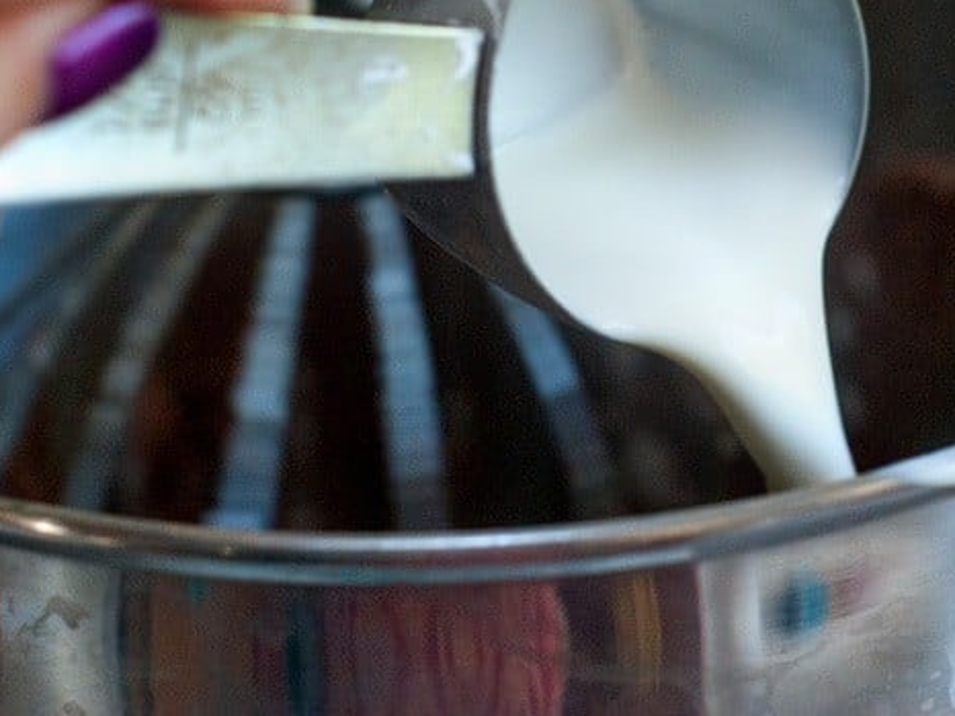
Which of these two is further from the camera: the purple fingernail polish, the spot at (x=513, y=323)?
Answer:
The spot at (x=513, y=323).
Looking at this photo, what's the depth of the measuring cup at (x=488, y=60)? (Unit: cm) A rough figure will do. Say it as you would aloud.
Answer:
Thirty-six centimetres.
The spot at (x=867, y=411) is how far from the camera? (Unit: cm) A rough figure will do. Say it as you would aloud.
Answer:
Fifty-three centimetres.
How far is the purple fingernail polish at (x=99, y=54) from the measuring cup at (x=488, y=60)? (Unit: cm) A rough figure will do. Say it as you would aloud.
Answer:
Five centimetres.
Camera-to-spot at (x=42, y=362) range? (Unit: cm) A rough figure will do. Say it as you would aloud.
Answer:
Fifty-three centimetres.
